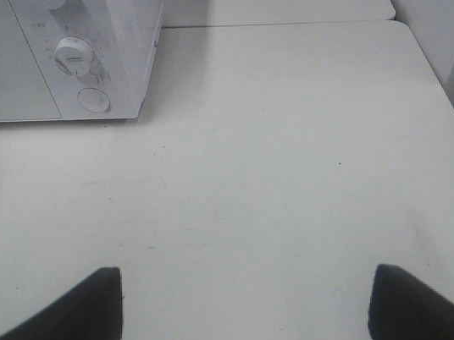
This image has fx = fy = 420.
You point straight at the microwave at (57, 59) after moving 18.7 cm to the left and 3.8 cm up.
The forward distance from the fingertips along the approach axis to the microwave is 36.0 cm.
